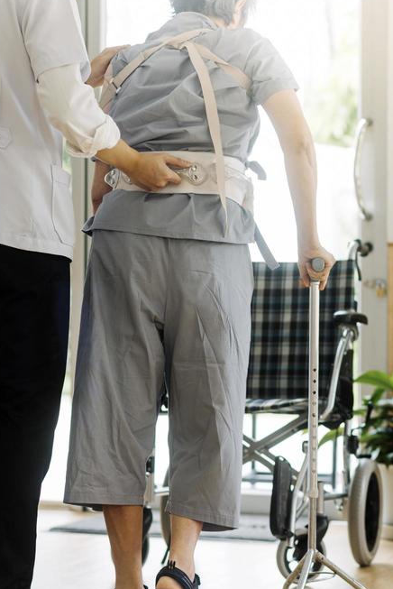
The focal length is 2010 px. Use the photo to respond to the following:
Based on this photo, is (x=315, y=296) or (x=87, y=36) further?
(x=87, y=36)

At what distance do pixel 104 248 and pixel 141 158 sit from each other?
30 centimetres

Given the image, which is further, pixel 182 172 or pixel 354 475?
pixel 354 475

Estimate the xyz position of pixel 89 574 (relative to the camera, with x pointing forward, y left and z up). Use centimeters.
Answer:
(533, 28, -74)

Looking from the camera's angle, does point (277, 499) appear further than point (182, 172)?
Yes

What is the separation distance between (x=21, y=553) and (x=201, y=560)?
2.07 m

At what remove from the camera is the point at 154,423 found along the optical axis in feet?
13.7

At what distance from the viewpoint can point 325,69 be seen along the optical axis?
763 cm

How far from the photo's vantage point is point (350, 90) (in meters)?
7.57

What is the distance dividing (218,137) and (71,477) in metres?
0.74

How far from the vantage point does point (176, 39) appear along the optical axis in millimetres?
4103

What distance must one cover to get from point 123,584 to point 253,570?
1.46 metres

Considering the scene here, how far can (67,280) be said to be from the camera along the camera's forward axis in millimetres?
3958

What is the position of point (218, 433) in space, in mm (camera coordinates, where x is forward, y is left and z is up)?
(4006, -44, -276)

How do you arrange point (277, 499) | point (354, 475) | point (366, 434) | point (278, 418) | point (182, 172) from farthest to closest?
point (278, 418)
point (366, 434)
point (354, 475)
point (277, 499)
point (182, 172)

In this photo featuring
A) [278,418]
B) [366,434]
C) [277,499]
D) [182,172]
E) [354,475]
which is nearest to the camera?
[182,172]

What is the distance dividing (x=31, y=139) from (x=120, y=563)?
0.92m

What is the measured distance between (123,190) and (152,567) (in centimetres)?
175

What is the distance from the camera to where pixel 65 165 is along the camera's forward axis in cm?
808

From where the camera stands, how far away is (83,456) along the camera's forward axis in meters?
4.06

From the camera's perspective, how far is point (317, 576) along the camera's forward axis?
5.10 m

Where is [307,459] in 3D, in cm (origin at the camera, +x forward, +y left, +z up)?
(501, -28, -41)

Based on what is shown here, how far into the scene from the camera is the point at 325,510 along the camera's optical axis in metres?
7.22
